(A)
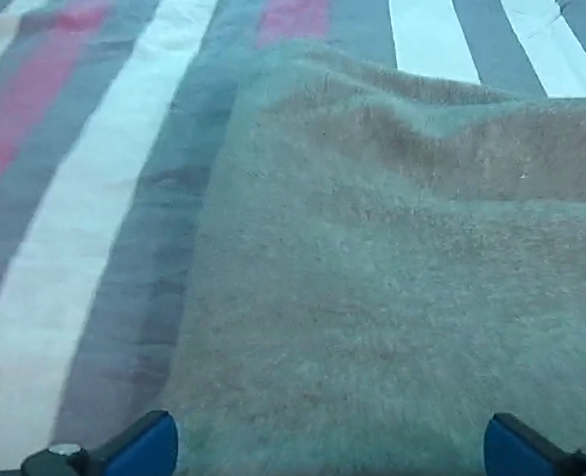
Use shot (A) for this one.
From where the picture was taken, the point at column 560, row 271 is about 19.6 cm away.
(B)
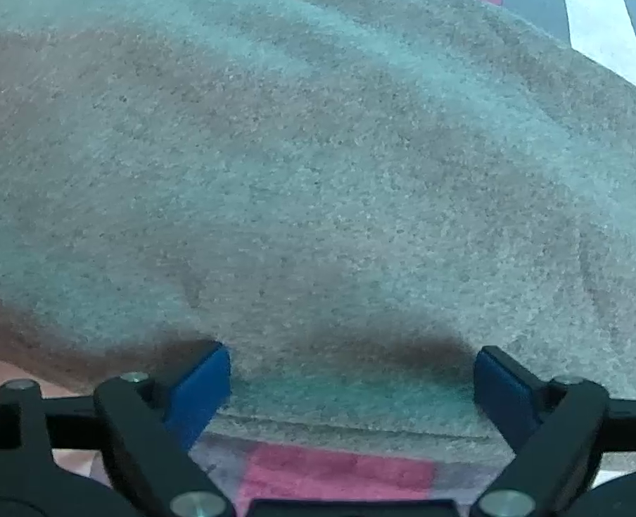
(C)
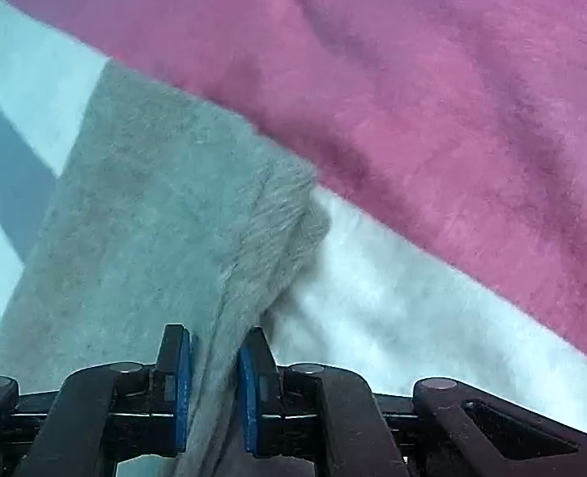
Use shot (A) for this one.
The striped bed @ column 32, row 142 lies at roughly 37.2 cm from the camera.
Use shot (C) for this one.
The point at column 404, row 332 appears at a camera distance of 15.8 cm.
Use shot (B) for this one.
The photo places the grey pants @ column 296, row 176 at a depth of 18.5 cm.
